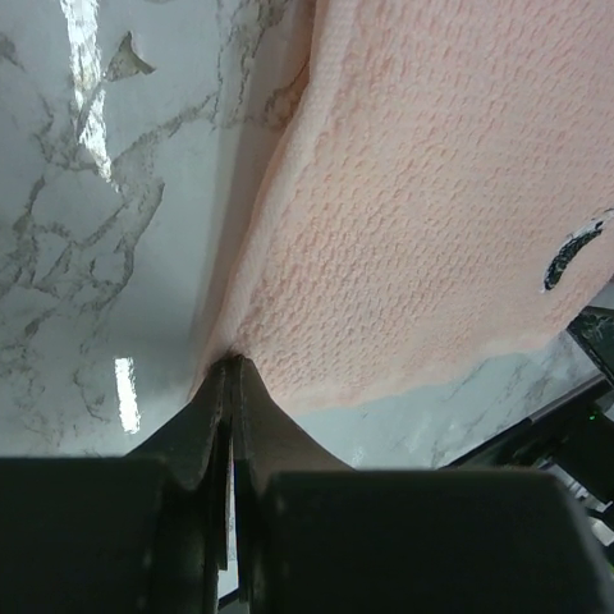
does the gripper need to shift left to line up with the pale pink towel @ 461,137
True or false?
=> false
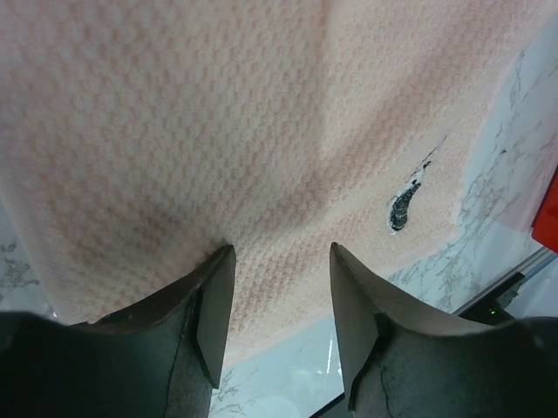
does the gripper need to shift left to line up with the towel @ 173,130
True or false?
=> true
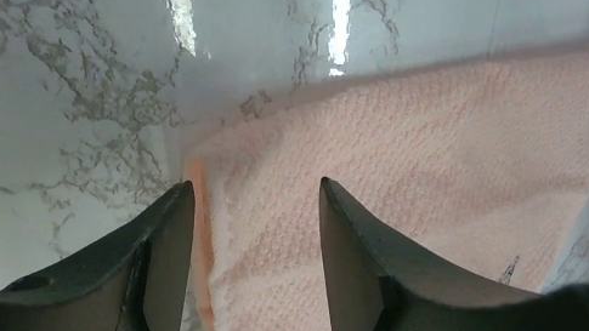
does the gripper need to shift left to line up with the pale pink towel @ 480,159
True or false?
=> false
